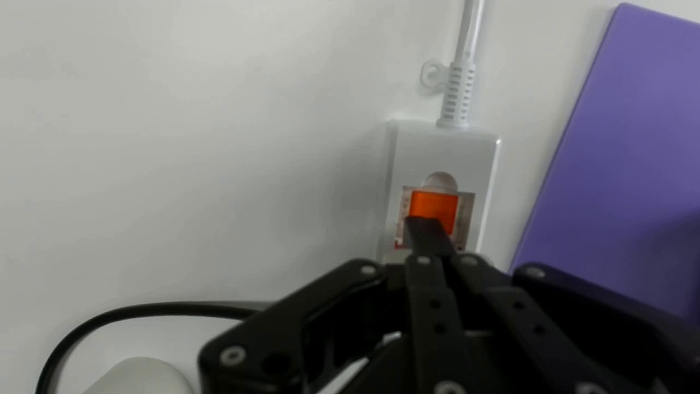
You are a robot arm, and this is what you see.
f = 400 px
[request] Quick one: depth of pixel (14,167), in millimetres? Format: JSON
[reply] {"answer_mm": 222}
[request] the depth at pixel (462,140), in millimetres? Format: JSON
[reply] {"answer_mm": 168}
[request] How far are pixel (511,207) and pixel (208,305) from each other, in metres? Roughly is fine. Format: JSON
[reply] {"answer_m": 0.19}
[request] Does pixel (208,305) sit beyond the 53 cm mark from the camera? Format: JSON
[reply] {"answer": false}
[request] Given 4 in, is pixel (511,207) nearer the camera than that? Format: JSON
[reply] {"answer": false}
